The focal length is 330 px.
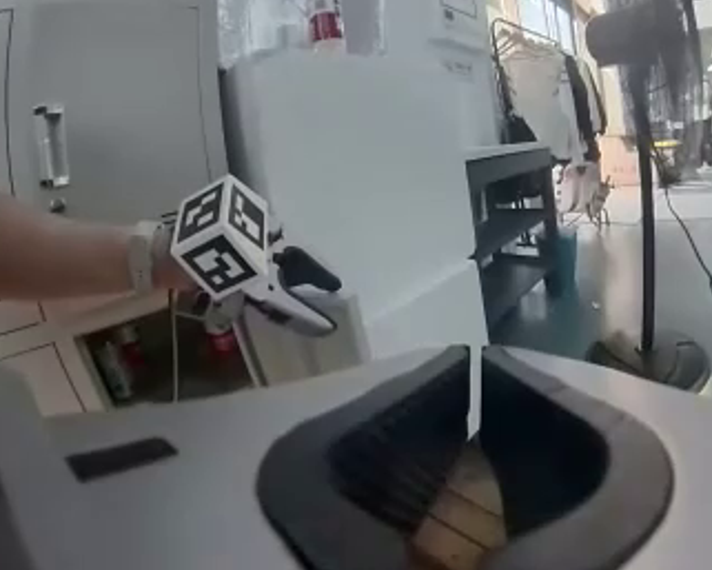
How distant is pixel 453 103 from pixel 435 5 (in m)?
0.957

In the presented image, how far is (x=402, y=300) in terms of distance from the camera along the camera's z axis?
0.723 m

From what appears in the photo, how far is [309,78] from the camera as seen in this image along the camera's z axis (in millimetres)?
518

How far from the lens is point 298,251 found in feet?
1.403

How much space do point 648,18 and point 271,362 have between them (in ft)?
3.707

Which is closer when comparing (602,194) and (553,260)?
(553,260)

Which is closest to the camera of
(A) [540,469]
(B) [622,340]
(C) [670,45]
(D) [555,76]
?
(A) [540,469]

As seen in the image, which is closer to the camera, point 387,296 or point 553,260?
point 387,296

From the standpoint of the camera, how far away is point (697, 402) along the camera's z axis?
53 millimetres

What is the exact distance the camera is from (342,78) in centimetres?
55.1

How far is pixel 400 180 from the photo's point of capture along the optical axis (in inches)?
26.60

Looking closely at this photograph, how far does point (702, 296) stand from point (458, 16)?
1859mm

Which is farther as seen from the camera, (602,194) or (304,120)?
(602,194)

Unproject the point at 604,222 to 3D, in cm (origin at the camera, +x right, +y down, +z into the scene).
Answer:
(201.9, -42.5, 222.8)

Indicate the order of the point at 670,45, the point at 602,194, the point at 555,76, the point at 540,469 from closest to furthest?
the point at 540,469 → the point at 670,45 → the point at 555,76 → the point at 602,194

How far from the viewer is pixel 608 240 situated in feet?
6.377

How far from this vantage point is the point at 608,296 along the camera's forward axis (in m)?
1.346

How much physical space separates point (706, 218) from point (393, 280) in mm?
2735

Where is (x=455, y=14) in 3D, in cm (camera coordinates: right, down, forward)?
(40.6, -132.9, 126.3)

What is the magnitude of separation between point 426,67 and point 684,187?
400.8 centimetres

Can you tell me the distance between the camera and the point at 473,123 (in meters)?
1.478

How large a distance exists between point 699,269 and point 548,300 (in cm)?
88.8

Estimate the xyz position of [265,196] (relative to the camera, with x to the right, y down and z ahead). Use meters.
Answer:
(-0.150, -0.135, 0.549)
